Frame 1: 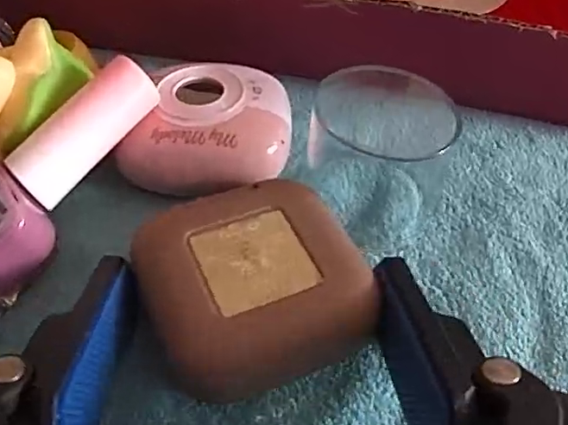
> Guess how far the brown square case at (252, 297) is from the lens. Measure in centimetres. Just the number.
10.1
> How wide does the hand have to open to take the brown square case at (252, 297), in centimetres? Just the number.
4.5
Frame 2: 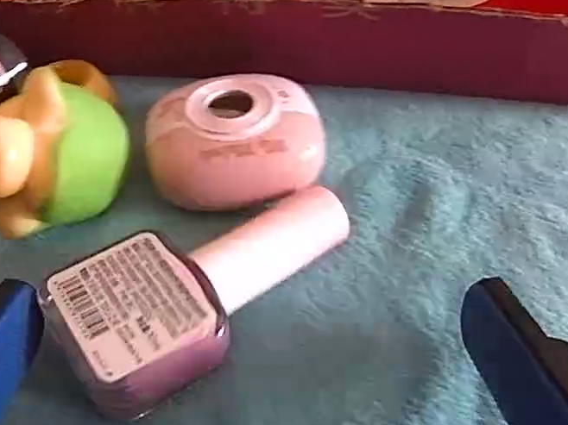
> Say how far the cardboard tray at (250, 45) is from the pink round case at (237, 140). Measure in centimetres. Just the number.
4.9
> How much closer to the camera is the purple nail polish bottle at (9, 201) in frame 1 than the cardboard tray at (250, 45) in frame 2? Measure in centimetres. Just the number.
6.5
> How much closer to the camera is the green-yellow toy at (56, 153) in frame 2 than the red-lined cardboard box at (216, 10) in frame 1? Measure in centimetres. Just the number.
4.4
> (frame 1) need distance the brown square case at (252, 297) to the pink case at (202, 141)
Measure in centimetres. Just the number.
4.8
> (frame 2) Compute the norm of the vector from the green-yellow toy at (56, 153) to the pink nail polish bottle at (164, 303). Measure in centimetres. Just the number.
4.8
